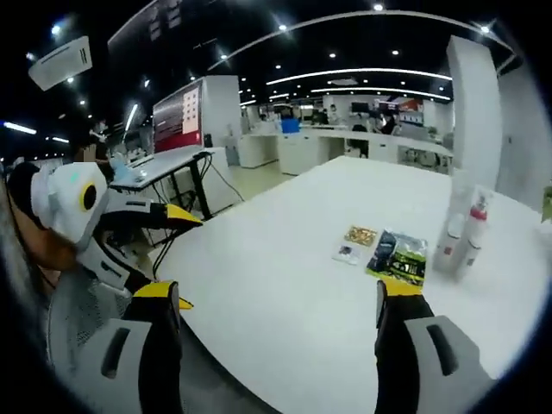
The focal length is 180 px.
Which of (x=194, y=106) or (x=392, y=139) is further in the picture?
(x=392, y=139)

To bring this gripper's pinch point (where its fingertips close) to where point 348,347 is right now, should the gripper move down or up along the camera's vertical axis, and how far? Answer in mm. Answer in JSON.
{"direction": "down", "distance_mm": 129}

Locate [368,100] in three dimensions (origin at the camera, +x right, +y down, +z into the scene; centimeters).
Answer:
(280.1, -317.8, 444.5)

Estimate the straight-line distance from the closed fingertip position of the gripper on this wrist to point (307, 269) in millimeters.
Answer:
198

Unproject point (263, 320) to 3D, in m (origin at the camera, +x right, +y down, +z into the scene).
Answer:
(-0.020, 0.167, 0.223)

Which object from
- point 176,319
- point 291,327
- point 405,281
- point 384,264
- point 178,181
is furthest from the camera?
point 178,181

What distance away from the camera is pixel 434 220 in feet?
1.233

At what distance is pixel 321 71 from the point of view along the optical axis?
4.201 m

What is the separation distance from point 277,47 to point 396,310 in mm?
4629

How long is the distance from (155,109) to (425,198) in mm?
1113

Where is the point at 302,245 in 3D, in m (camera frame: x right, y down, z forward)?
(0.052, 0.087, 0.374)

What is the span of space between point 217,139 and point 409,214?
464.7 centimetres

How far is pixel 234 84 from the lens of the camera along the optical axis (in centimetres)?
415.8

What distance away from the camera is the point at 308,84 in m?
5.011

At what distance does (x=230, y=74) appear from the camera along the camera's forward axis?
13.965 feet

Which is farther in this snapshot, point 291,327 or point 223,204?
point 223,204

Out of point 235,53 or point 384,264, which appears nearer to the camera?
point 384,264

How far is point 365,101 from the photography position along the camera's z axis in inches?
178.28

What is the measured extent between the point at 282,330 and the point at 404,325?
0.655 feet

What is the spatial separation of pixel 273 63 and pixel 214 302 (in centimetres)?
530.5

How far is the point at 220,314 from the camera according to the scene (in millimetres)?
233

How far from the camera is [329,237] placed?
387mm

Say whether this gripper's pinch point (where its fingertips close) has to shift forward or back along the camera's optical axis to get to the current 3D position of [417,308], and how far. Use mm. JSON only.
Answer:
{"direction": "back", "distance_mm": 68}

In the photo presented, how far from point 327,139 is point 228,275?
2.920 meters

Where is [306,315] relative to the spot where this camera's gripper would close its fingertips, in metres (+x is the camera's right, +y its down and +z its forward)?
(0.031, 0.105, 0.098)

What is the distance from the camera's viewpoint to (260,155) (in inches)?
152.91

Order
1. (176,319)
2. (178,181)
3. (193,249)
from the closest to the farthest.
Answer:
(176,319), (193,249), (178,181)
